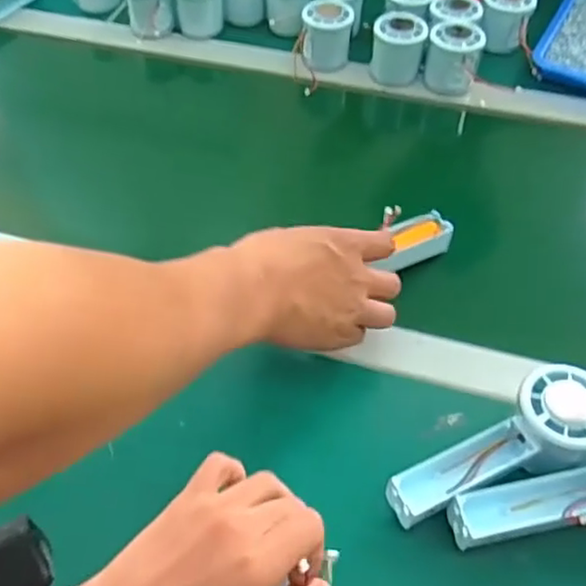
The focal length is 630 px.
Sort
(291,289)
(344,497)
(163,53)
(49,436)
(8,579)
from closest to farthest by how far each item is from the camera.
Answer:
(49,436), (8,579), (291,289), (344,497), (163,53)

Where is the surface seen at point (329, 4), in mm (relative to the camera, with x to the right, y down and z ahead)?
(42, -330, 711)

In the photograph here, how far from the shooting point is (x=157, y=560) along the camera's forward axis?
1.008 feet

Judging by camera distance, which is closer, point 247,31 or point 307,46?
point 307,46

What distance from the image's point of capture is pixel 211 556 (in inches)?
11.75

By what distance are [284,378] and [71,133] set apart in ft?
2.012

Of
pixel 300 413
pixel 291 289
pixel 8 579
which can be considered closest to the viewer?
pixel 8 579

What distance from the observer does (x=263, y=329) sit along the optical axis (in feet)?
1.230

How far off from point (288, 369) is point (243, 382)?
3.8cm

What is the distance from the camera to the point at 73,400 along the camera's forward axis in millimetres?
182

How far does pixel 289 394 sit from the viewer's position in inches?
19.75

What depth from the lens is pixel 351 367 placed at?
1.666 feet

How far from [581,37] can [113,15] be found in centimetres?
57.7

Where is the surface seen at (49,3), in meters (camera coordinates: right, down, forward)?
(-0.348, -0.413, 0.870)

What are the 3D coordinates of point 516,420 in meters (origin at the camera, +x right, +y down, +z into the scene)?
(0.146, 0.084, 0.423)

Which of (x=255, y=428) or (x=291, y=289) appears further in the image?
(x=255, y=428)

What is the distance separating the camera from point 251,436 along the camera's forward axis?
0.477 metres

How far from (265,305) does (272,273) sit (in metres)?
0.024

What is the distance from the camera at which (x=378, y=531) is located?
1.387 feet

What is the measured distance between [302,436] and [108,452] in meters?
0.142

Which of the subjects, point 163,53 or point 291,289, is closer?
point 291,289

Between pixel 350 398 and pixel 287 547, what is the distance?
0.194 metres

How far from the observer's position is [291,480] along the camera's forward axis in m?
0.454
